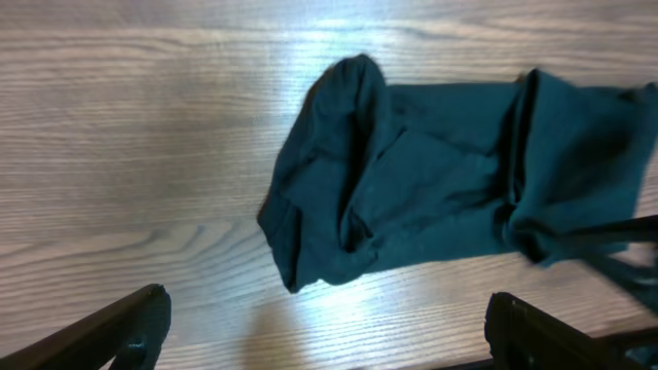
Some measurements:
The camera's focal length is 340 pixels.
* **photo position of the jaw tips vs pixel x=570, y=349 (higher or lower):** higher
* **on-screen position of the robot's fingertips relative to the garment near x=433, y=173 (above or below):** below
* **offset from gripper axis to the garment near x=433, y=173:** 9.6 centimeters right / 5.4 centimeters down
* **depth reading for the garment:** 31.1 centimeters
